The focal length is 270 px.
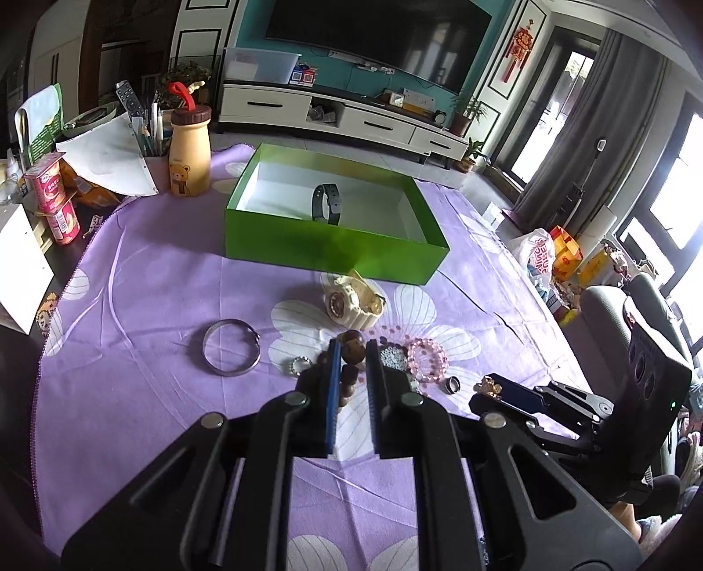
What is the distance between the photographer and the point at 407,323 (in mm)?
327

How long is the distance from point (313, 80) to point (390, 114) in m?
0.622

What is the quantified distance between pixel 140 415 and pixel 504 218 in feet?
8.084

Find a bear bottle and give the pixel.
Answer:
(190,149)

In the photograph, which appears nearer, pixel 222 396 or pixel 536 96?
pixel 222 396

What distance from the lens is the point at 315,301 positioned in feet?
1.007

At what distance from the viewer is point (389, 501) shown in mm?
178

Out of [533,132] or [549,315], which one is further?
[533,132]

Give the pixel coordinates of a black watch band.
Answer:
(332, 203)

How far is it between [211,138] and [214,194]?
150.8 centimetres

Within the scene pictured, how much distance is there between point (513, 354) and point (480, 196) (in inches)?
86.05

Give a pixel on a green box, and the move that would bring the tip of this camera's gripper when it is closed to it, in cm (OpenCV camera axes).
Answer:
(334, 250), offset (-2.0, -6.7, 18.5)

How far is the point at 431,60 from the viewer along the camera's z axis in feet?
5.298

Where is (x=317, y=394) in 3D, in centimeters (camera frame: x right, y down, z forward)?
(-1.2, 3.9, 8.4)

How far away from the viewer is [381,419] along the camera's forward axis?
7.4cm

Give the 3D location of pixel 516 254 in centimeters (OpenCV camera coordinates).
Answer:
(77.8, -11.0, 110.2)

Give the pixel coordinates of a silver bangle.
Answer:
[230,347]

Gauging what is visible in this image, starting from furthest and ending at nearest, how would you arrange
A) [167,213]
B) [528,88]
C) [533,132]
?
[533,132] > [528,88] > [167,213]

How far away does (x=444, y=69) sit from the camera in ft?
5.535

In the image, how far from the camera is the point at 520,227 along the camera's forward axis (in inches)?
77.70

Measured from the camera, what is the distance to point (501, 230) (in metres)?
1.830
